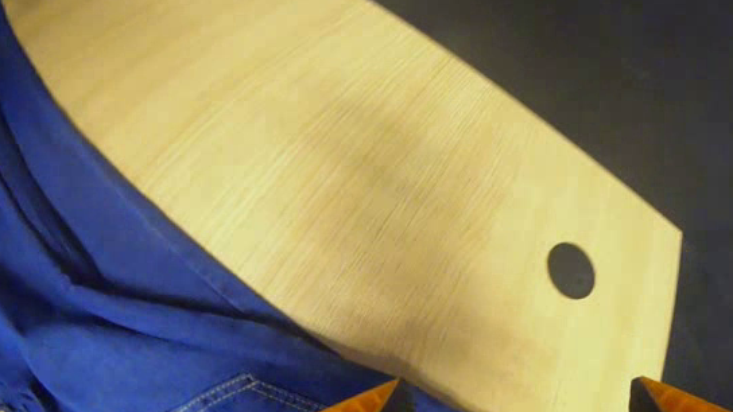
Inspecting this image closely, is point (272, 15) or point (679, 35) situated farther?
point (272, 15)

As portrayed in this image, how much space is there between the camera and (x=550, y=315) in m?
0.318

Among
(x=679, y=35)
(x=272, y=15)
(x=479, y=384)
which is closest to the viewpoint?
(x=679, y=35)

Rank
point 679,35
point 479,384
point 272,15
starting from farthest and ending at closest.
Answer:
point 272,15 → point 479,384 → point 679,35

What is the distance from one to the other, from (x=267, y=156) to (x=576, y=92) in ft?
0.862

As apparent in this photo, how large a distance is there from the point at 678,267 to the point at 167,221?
503 mm

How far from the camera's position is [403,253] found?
0.310m

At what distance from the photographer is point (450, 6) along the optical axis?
0.333 meters

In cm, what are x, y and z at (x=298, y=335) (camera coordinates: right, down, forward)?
(-4.8, 9.1, 26.3)

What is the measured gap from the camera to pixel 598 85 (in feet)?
0.996

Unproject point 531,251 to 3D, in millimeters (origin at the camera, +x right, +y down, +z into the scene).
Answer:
(138, 44, 343)

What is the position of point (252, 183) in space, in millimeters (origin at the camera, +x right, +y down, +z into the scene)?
(-83, -17, 302)

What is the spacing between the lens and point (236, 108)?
32.4cm

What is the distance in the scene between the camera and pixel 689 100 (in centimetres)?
24.6

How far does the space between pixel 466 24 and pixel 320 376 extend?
13.07 inches

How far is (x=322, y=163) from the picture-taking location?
1.067 feet

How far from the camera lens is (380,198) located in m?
0.326

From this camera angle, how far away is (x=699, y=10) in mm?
182

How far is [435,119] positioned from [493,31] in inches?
4.02

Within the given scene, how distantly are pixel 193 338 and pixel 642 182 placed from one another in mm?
429

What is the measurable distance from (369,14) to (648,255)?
414 millimetres

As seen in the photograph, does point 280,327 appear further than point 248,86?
No

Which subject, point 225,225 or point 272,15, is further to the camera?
point 272,15
